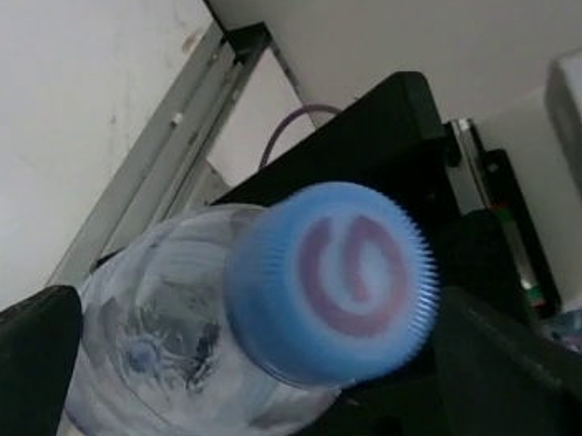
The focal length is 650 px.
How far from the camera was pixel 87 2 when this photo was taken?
21.90 inches

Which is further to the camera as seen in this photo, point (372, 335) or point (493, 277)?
point (493, 277)

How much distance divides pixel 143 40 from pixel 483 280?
1.677ft

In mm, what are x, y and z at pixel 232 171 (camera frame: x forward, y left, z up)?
(710, 64, 50)

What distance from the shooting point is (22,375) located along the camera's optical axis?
0.116 m

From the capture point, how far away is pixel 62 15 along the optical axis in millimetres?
531

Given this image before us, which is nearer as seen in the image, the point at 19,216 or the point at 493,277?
the point at 493,277

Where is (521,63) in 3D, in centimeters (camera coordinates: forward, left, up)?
(71.2, -25.2, 16.8)

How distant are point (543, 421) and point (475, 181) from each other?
4.39 inches

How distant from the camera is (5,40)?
1.581 feet

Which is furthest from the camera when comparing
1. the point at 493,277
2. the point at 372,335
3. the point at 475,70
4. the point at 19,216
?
the point at 475,70

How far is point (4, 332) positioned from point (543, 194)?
141 mm

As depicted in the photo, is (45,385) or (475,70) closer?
(45,385)

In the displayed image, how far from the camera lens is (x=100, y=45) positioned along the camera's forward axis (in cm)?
56.5

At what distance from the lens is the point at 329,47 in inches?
30.52

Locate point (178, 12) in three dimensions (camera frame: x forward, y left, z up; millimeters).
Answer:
(666, 116, 211)

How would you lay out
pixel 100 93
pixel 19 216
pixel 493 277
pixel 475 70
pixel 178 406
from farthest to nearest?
pixel 475 70, pixel 100 93, pixel 19 216, pixel 493 277, pixel 178 406

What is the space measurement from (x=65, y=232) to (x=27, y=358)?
1.366ft

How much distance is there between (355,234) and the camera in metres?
0.124

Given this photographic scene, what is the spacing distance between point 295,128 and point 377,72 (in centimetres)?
12.8

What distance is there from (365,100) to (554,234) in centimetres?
6.6

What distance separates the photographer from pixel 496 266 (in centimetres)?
18.0

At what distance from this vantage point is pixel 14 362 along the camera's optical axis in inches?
4.41
